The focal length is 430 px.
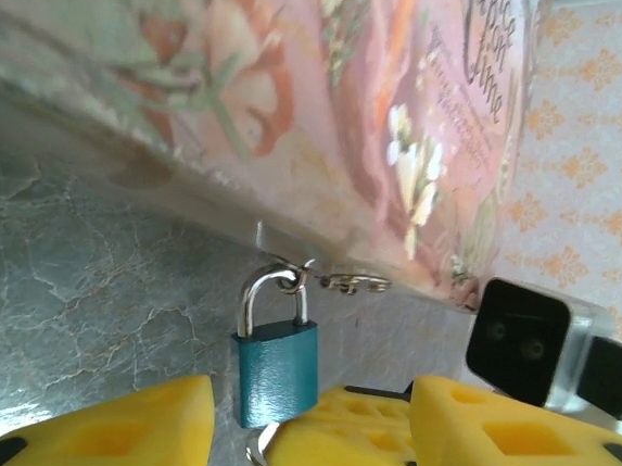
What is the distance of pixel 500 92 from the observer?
0.151 metres

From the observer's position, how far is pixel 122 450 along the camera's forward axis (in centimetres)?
7.0

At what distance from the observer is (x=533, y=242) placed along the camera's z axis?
0.625 meters

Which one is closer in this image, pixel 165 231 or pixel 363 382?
pixel 165 231

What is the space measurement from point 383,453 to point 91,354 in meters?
0.092

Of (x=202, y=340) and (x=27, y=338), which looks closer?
(x=27, y=338)

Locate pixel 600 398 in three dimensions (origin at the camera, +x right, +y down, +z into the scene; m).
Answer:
(0.098, 0.056, 0.144)

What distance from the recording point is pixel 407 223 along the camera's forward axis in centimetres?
11.6

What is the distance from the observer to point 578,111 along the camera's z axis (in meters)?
0.617

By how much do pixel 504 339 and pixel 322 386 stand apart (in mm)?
125

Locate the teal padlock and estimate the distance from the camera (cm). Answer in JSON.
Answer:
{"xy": [277, 368], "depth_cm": 11.3}

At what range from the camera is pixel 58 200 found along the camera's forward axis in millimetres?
115

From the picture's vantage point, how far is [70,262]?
120 mm

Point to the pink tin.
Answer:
[398, 85]

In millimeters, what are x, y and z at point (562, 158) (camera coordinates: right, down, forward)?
(365, -109, 620)

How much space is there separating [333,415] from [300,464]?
1.9cm

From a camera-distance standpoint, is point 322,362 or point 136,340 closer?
point 136,340

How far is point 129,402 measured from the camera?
7.6cm

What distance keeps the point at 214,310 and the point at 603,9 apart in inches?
28.72
